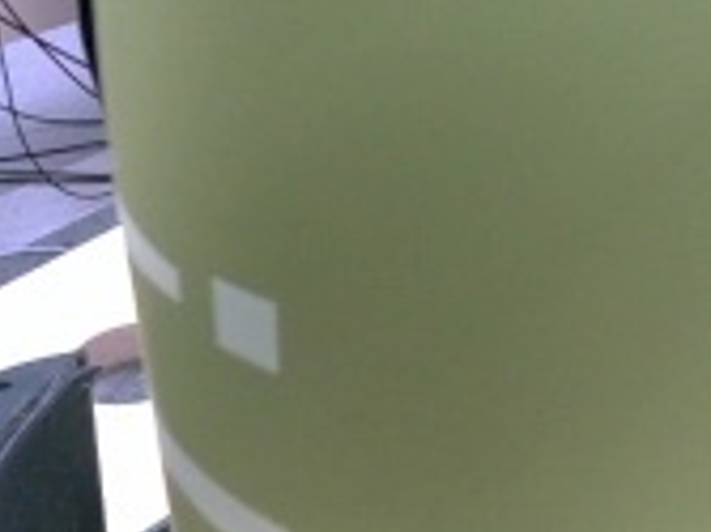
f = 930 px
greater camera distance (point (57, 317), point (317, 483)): Point (57, 317)
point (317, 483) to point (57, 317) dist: 33.2cm
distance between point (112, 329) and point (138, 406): 4.4cm
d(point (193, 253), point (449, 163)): 2.4cm
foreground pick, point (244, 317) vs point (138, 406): Point (244, 317)
